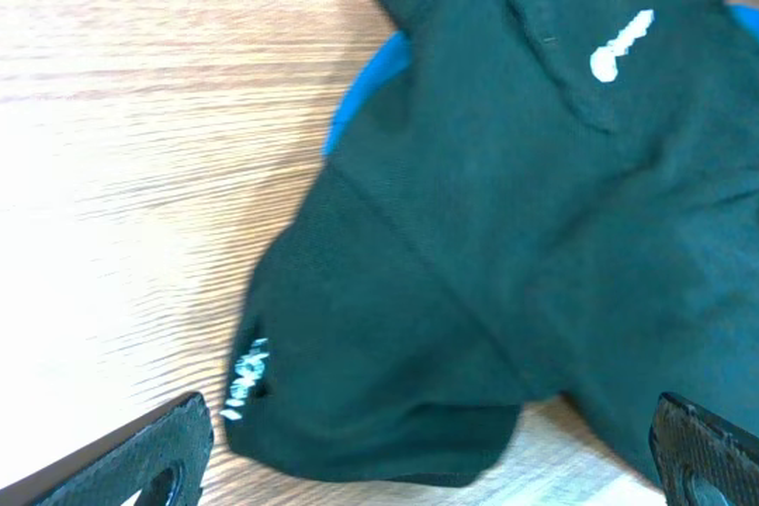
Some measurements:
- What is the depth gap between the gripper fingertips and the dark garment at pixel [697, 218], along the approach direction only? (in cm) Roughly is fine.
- ~21 cm
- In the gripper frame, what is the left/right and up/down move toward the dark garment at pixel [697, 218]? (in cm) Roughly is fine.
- right by 18 cm, down by 4 cm
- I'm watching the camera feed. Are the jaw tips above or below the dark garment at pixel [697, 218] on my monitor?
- below
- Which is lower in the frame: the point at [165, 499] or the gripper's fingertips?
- the point at [165, 499]
